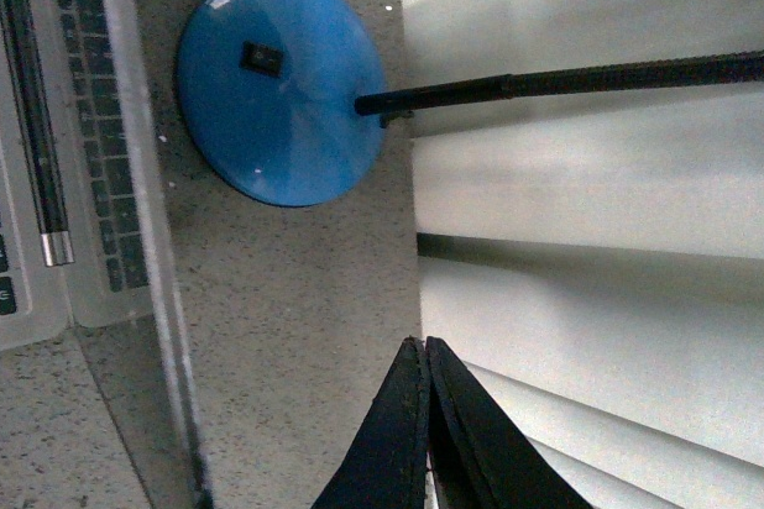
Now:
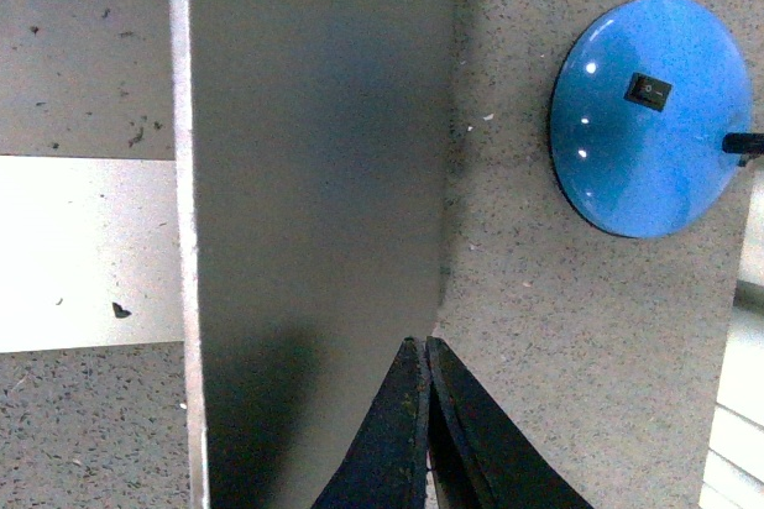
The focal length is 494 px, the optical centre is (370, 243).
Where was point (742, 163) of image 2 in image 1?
[384, 124]
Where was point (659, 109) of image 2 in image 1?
[276, 75]
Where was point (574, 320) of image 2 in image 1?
[257, 298]
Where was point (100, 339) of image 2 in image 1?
out of view
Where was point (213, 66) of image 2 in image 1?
moved
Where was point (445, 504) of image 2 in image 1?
on the gripper
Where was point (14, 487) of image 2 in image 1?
out of view
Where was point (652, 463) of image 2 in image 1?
hidden
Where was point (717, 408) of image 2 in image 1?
hidden
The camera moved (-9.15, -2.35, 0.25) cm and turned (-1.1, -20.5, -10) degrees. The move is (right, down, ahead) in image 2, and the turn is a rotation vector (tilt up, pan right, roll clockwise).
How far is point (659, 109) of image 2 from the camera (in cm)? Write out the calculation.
Match in image 1: (276, 75)
Lens distortion: small
Without the rotation = (276, 75) rotated by (1.1, 20.5, 10) degrees = (486, 65)
Disparity in x = 486 - 659 = -173 px
Pixels from centre = 486 - 370 = 116 px
Depth = (focal length * move right - pixels from centre * move ahead) / disparity = (494 * (-9.15) - 116 * 0.25) / (-173) = (-4520.1 - 29) / (-173) = -4549.1 / (-173) = 26.3 cm
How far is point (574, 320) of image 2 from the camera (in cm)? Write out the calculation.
Match in image 1: (257, 298)
Lens distortion: small
Without the rotation = (257, 298) rotated by (1.1, 20.5, 10) degrees = (428, 283)
Disparity in x = 428 - 574 = -146 px
Pixels from centre = 428 - 370 = 58 px
Depth = (focal length * move right - pixels from centre * move ahead) / disparity = (494 * (-9.15) - 58 * 0.25) / (-146) = (-4520.1 - 14.5) / (-146) = -4534.6 / (-146) = 31.1 cm
